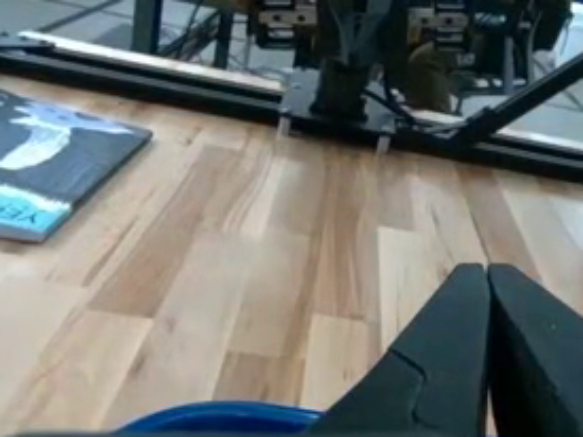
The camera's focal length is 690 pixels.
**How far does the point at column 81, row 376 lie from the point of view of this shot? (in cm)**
37.4 cm

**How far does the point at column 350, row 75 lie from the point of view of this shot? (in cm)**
74.0 cm

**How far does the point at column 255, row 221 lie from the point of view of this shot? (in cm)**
55.3 cm

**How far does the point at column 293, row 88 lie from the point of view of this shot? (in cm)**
80.3 cm

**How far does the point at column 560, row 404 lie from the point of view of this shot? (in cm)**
6.4 cm

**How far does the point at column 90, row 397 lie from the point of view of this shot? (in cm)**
36.0 cm

